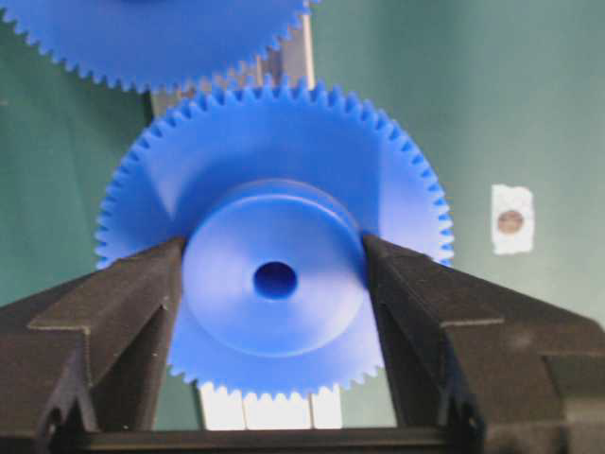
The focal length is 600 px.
how far away is point <71, 26> from the camera in this shot
A rough figure will do.
Answer:
191 millimetres
Work out which of the small gear @ <275, 237> and point <187, 78> is closer to the camera.
Answer:
the small gear @ <275, 237>
For this photo, is point <357, 139> or point <76, 348> closer to the camera?
Answer:
point <76, 348>
